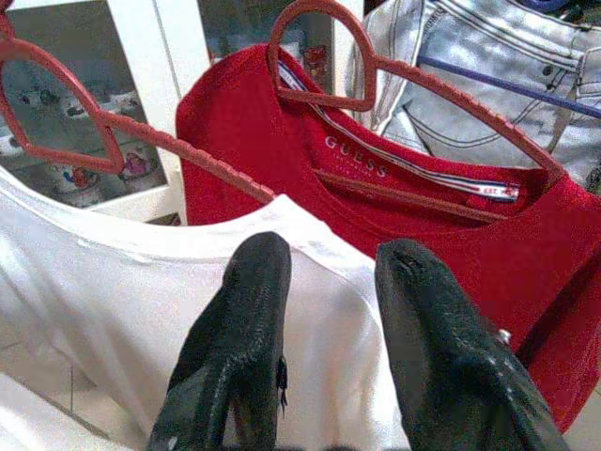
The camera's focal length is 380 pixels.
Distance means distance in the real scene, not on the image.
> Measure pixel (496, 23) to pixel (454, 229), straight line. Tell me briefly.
About 0.233 meters.
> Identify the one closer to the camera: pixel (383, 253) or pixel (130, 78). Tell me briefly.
Pixel (383, 253) sits closer.
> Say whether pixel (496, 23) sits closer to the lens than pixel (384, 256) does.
nope
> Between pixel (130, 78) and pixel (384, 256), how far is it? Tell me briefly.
The distance is about 0.659 meters.
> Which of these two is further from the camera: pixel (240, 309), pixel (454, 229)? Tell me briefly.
Looks like pixel (454, 229).
